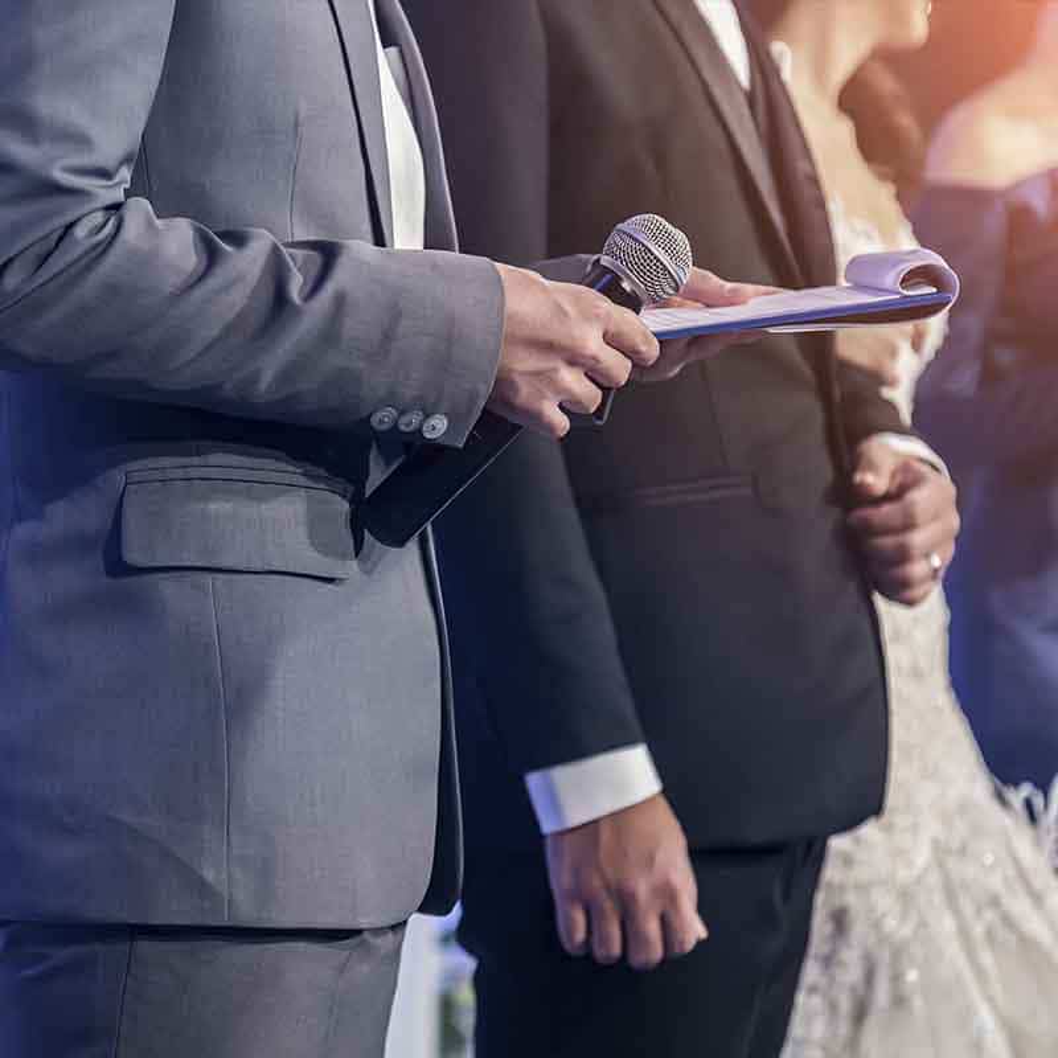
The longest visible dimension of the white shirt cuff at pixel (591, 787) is 0.1 meters.
